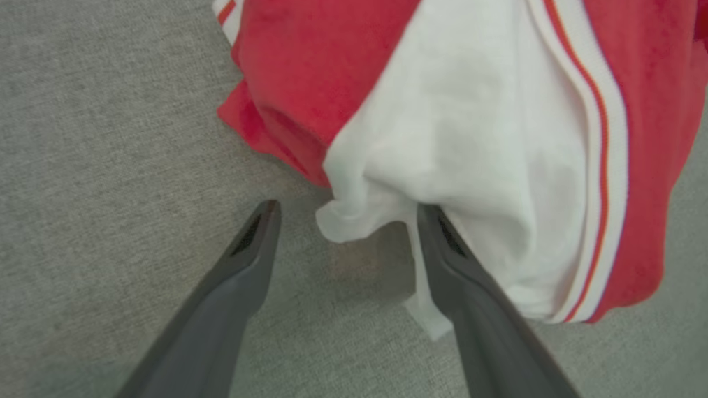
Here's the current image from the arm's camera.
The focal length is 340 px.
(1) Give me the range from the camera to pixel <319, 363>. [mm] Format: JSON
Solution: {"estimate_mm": 129}
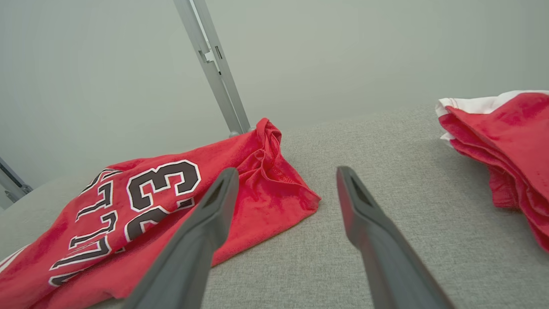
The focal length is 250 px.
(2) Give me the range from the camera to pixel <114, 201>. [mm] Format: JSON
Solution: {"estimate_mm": 276}
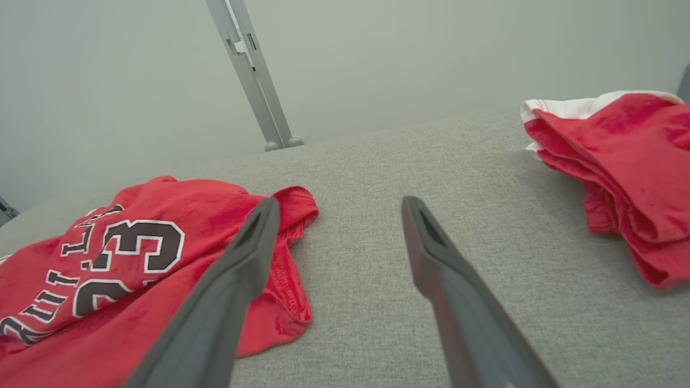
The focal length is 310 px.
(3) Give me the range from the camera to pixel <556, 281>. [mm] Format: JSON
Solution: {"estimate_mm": 206}
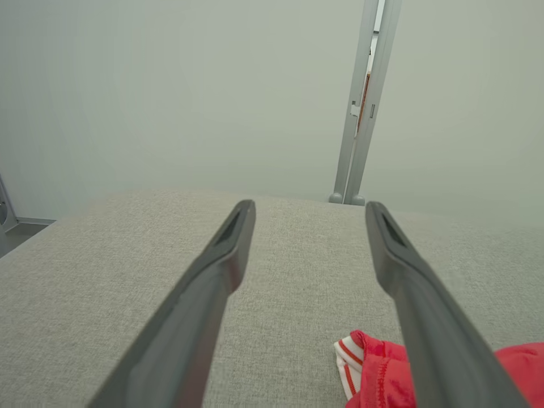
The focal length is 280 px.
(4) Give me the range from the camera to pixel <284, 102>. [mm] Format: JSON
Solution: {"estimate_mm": 706}
